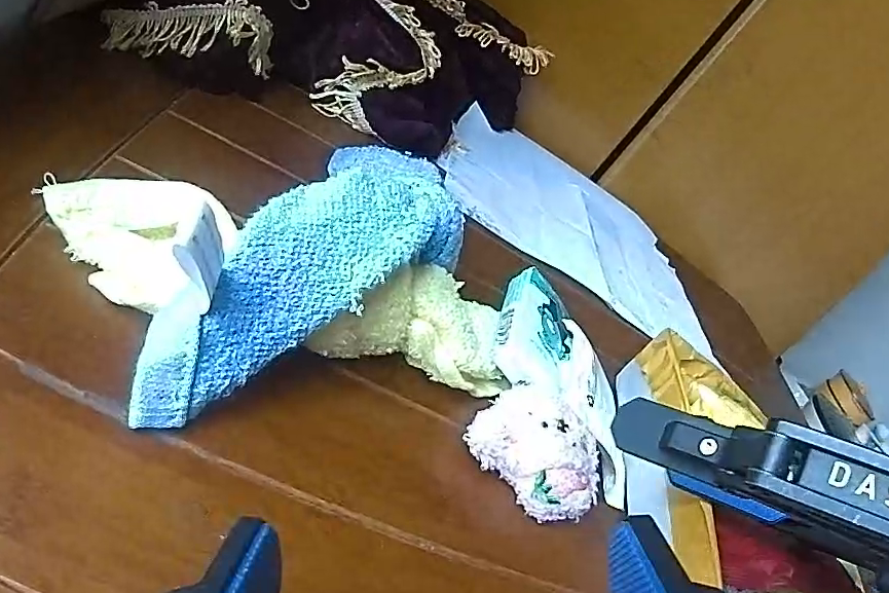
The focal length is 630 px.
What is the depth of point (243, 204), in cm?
28.0
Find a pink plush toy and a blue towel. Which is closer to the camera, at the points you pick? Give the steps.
Pink plush toy: pixel (528, 437), depth ≈ 24.3 cm
Blue towel: pixel (318, 247), depth ≈ 19.5 cm
Comparison: 19.5 < 24.3
Closer: blue towel
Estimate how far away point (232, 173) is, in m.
0.29
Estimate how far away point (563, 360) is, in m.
0.29
